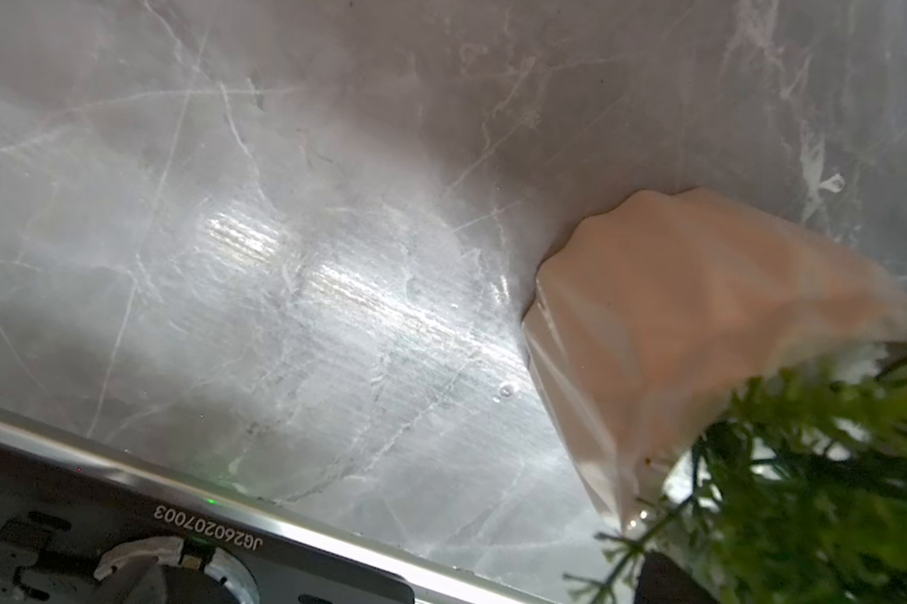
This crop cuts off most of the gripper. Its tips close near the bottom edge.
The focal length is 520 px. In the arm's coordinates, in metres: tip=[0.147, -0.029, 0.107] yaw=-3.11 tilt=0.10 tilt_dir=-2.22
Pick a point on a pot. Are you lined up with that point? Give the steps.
Pot: pixel (681, 332)
Going straight down, the gripper lands at: (387, 331)
Error right in the image ≈ 0.063 m
Error up in the image ≈ 0.030 m
Image right, in the arm's axes = (cos(yaw), sin(yaw)) = (cos(-3.11), sin(-3.11)) = (-1.000, -0.032)
Image up, in the arm's axes = (-sin(yaw), cos(yaw)) = (0.032, -1.000)
Move = error right * image right + error up * image up = 0.063 * (-1.000, -0.032) + 0.030 * (0.032, -1.000) = (-0.062, -0.032) m
New position = tip + move = (0.147, -0.029) + (-0.062, -0.032) = (0.085, -0.061) m
Distance to move = sqrt((-0.062)^2 + (-0.032)^2) = 0.070 m
Lined up (within 0.02 m)? 0.070 >= 0.02, so no
